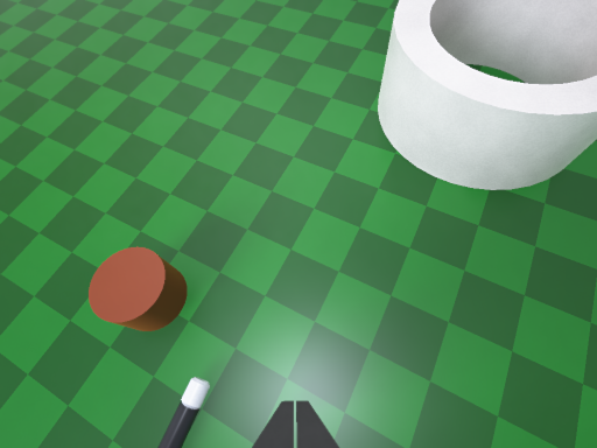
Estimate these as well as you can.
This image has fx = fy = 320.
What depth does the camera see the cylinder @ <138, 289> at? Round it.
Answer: 12 centimeters.
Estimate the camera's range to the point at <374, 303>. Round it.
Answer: Around 13 centimeters.
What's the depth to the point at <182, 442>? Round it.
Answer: Its depth is about 11 centimeters.
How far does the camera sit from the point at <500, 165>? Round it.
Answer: I'd say 14 centimeters.
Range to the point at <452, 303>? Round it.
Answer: 13 centimeters or so.
